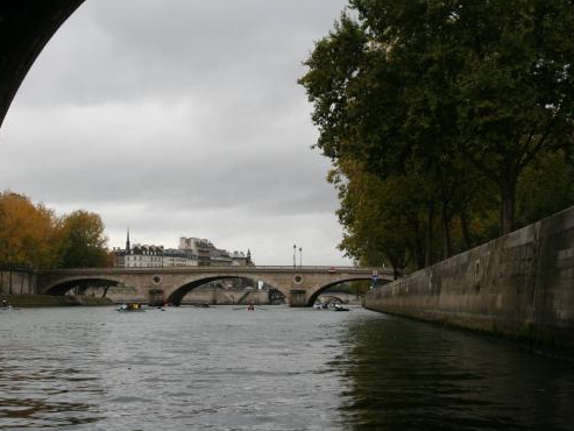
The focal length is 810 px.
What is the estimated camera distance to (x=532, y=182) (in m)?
47.2

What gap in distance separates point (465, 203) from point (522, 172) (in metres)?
3.61

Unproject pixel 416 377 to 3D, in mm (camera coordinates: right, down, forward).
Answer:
(1966, 2473, 12416)

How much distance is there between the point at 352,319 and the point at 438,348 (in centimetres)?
3041

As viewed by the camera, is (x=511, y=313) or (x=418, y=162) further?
(x=418, y=162)

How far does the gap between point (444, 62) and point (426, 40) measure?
139 centimetres

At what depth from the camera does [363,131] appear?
3007cm

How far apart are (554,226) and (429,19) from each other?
1286 cm

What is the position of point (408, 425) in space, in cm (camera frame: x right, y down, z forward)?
(115, 199, 774)

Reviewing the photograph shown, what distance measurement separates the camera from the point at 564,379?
12.1 m

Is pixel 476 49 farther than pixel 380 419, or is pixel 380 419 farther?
pixel 476 49

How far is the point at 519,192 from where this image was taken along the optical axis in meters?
48.7

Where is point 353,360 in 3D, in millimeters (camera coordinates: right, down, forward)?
(1296, 2836, 15905)

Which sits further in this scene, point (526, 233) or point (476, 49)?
point (476, 49)

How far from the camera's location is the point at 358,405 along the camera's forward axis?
908cm

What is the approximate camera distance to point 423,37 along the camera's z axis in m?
28.6

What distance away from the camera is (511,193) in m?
31.8

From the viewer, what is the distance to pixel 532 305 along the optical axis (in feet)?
61.6

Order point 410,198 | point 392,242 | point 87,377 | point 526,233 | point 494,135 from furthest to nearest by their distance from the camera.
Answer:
point 392,242, point 410,198, point 494,135, point 526,233, point 87,377

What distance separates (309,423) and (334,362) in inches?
297

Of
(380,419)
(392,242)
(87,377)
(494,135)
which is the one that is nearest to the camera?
(380,419)

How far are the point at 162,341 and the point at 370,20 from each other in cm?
1347

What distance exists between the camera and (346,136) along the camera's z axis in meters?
31.4
